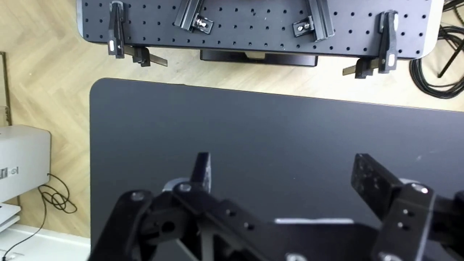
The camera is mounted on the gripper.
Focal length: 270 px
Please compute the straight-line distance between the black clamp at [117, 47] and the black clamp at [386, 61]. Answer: 48.5 centimetres
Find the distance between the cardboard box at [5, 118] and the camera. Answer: 158.2 centimetres
